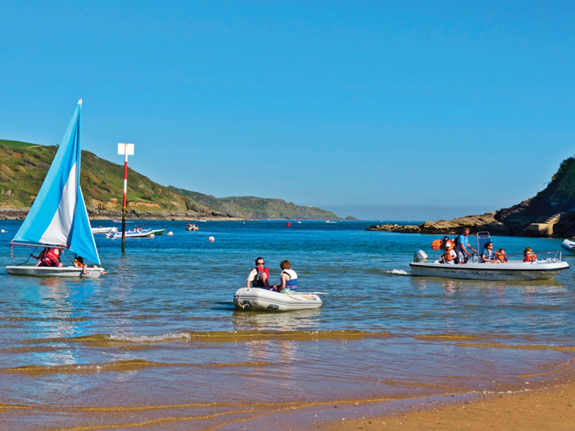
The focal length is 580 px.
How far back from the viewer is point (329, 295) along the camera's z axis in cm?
2148

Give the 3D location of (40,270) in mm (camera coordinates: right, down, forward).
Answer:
(-10758, 2387, 25078)

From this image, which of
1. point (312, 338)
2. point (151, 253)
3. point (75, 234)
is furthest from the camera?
point (151, 253)

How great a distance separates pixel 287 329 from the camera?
46.8 feet

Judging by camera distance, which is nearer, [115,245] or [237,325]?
[237,325]

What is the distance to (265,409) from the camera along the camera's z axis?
8062mm

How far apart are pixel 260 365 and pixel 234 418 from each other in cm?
283

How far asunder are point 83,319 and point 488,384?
10.7 metres

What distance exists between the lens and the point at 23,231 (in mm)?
25781

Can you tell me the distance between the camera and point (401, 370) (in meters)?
10.3

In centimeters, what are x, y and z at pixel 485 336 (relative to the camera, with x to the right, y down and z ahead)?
(471, 287, 1370)

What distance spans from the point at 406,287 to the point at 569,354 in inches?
497

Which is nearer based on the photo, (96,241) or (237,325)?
(237,325)

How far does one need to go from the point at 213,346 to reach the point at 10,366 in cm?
394

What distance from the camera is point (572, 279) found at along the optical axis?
93.5 feet

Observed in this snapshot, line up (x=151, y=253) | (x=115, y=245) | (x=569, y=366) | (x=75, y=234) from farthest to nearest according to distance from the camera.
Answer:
(x=115, y=245) > (x=151, y=253) > (x=75, y=234) > (x=569, y=366)

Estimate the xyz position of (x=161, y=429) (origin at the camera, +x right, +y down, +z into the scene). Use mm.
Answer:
(-1570, 2675, 7203)

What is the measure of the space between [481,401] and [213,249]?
49.3 metres

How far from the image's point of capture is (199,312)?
1703cm

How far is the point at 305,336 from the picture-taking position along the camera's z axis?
44.2 ft

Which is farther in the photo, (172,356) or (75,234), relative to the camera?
(75,234)

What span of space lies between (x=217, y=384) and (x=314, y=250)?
47.8 m

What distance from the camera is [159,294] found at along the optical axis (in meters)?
21.5
